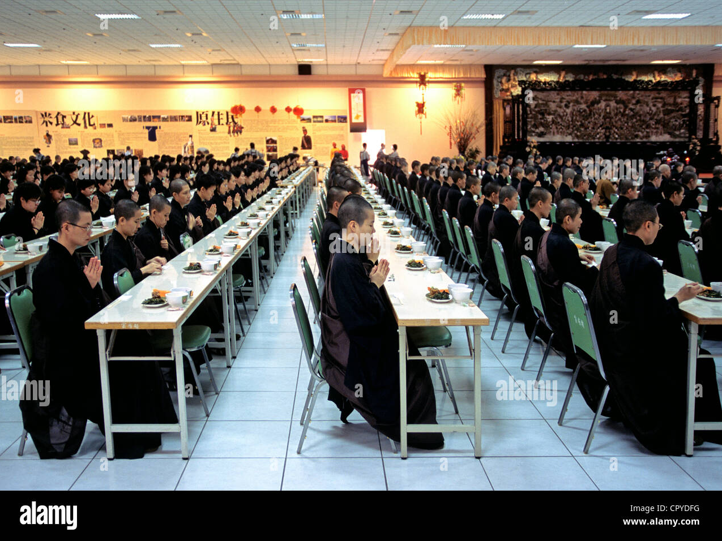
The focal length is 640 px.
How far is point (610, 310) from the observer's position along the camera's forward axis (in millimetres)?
3564

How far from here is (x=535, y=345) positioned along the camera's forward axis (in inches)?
216

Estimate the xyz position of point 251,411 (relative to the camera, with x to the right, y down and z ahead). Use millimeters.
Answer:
(-713, 918, 4186)

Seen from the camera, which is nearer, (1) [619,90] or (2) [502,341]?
(2) [502,341]

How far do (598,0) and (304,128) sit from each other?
40.2 feet

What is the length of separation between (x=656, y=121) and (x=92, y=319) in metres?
22.1

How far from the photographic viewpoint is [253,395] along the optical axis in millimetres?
4451

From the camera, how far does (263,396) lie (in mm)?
4428

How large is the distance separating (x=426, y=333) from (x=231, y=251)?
6.67 feet

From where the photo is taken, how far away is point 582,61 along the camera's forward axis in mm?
20391

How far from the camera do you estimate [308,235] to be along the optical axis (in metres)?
11.9

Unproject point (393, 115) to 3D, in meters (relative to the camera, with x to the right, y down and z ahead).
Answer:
(1.15, -5.46, 22.55)

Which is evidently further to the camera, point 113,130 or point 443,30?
point 113,130

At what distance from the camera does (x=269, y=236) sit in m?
8.18

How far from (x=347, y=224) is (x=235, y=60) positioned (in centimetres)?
1814

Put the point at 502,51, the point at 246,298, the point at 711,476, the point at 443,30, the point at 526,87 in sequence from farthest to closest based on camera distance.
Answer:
the point at 526,87 → the point at 502,51 → the point at 443,30 → the point at 246,298 → the point at 711,476

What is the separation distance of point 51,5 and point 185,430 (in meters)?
10.7

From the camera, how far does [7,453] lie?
3.63 m

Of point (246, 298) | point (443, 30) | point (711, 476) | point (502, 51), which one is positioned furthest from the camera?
point (502, 51)

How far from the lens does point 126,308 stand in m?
3.62

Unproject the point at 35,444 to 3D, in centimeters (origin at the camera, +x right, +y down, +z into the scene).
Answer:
(-179, 96, 354)

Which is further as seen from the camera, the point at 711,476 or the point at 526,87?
the point at 526,87

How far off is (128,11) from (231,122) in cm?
1003
